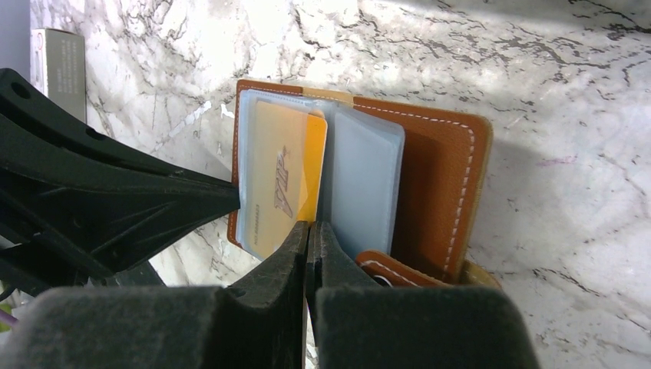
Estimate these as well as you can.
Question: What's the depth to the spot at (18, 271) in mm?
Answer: Roughly 144 mm.

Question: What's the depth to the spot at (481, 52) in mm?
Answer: Roughly 119 mm.

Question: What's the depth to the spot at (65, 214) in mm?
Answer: Roughly 154 mm.

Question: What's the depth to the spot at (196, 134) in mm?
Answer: Roughly 239 mm.

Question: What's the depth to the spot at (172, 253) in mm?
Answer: Roughly 281 mm.

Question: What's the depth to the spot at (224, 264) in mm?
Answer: Roughly 234 mm.

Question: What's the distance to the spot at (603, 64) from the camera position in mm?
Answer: Roughly 99 mm.

